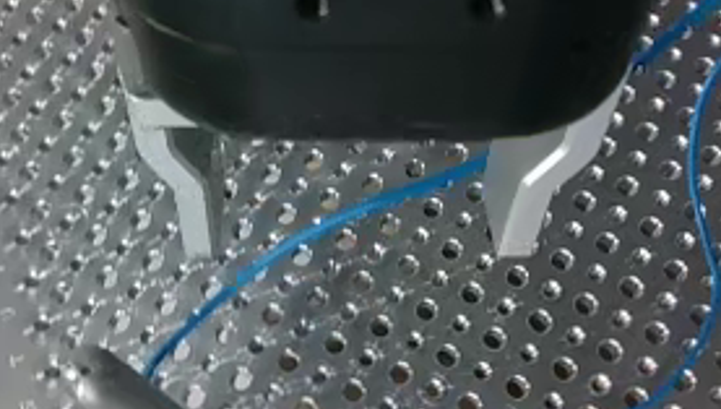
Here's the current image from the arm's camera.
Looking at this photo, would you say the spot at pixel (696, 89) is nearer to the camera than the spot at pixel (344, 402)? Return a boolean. False
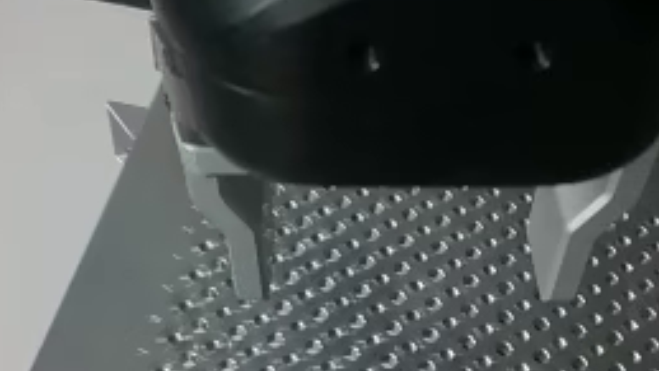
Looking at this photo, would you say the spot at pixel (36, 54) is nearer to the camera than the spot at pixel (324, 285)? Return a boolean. False
